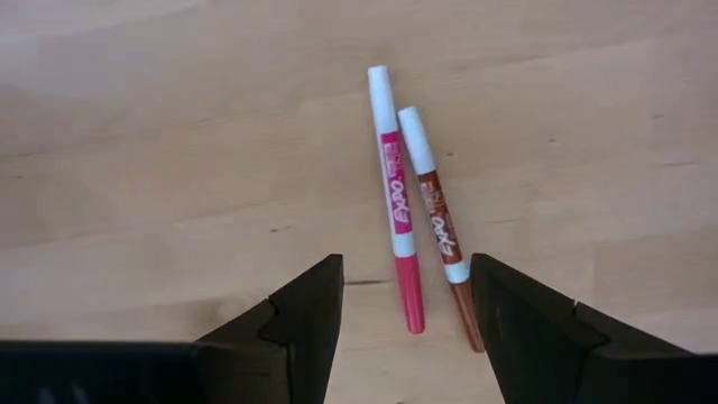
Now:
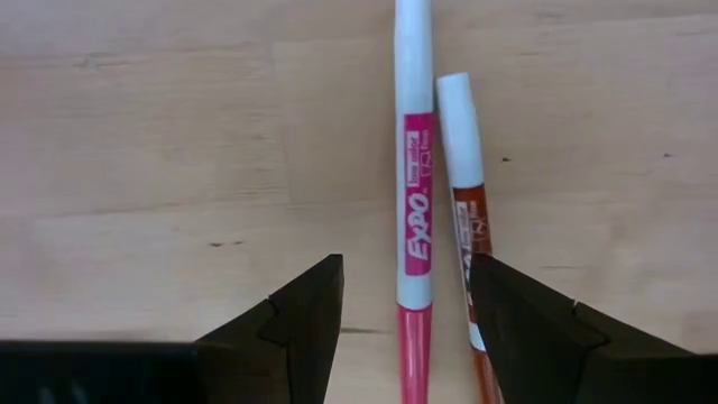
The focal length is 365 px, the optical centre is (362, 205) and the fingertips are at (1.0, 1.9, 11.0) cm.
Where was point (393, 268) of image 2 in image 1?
[388, 233]
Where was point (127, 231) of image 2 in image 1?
[217, 227]
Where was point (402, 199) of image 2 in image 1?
[386, 185]
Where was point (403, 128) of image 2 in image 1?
[381, 142]
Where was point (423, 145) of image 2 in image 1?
[394, 150]
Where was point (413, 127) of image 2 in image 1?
[386, 141]
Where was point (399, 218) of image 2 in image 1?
[387, 197]
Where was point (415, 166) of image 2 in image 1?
[391, 164]
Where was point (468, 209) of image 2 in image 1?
[427, 187]
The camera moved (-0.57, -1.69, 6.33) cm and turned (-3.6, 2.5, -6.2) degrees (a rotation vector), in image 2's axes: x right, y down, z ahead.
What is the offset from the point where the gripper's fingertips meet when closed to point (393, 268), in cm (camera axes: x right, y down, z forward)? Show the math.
Same point in image 1: (388, 233)
Lens distortion: small
Without the rotation = (388, 233) rotated by (3.6, -2.5, 6.2) degrees = (370, 212)
Disparity in y = 212 - 268 = -56 px
Pixels from centre = 212 - 205 = 7 px
Depth = (focal length * move down - pixels from centre * move ahead) / disparity = (365 * (-1.69) - 7 * 6.33) / (-56) = (-616.85 - 44.31) / (-56) = -661.16 / (-56) = 11.8 cm
Right of the camera = (x - centre x) * depth / focal length = (393 - 362) * 11.8 / 365 = 1.0 cm
Down from the camera = (y - centre y) * depth / focal length = (268 - 205) * 11.8 / 365 = 2.0 cm
Offset = (right, down, depth) - fingertips = (1.0, 2.0, 11.8) - (1.0, 1.9, 11.0) = (0.0, 0.1, 0.8) cm
If I closed now, would that point be between the fingertips? maybe
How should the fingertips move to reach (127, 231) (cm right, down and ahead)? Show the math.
Same point in image 1: (217, 227)
Lens distortion: small
Without the rotation = (217, 227) rotated by (3.6, -2.5, 6.2) degrees = (198, 187)
Disparity in x = 198 - 127 = 71 px
Pixels from centre = 198 - 362 = -164 px
Depth = (focal length * move right - pixels from centre * move ahead) / disparity = (365 * (-0.57) - (-164) * 6.33) / 71 = (-208.05 - (-1038.12)) / 71 = 830.07 / 71 = 11.7 cm
Right of the camera = (x - centre x) * depth / focal length = (127 - 362) * 11.7 / 365 = -7.5 cm
Down from the camera = (y - centre y) * depth / focal length = (231 - 205) * 11.7 / 365 = 0.8 cm
Offset = (right, down, depth) - fingertips = (-7.5, 0.8, 11.7) - (1.0, 1.9, 11.0) = (-8.5, -1.1, 0.7) cm
If I closed now, would that point be between the fingertips? no
